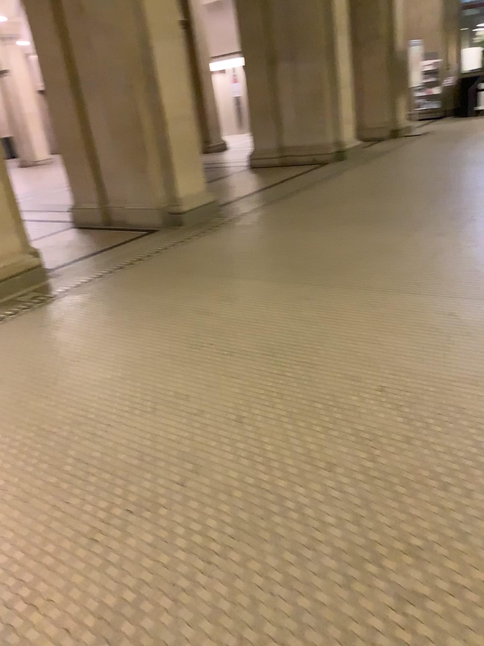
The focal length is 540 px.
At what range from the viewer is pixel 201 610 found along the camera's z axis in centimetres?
152

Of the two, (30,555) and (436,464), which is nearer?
(30,555)

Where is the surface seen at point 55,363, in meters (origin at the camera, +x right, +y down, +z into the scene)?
(-1.12, 0.29, 3.23)

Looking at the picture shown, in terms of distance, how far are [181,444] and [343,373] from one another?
88 cm

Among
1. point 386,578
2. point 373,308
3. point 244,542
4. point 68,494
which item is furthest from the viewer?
point 373,308

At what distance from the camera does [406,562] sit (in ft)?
5.17

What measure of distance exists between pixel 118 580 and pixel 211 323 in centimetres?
197

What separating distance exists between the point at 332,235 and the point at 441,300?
183 centimetres

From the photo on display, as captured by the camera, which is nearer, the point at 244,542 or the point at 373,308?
the point at 244,542

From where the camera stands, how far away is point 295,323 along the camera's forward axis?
10.8 feet

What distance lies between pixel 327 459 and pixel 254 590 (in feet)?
2.07

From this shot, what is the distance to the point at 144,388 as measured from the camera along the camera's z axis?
278 centimetres

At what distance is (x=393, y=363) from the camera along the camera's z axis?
8.71 feet

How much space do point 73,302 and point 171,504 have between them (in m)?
2.65

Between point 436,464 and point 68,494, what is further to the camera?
point 68,494

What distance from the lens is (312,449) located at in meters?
2.13

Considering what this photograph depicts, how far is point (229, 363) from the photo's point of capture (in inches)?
114

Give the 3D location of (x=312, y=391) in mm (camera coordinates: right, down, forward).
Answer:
(339, 355, 2533)

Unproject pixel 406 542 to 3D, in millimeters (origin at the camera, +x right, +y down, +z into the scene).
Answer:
(507, 696, 1645)

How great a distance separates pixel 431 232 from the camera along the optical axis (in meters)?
4.66

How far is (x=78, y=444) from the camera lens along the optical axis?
94.1 inches

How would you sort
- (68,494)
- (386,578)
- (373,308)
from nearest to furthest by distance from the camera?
1. (386,578)
2. (68,494)
3. (373,308)

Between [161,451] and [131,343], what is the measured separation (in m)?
1.22
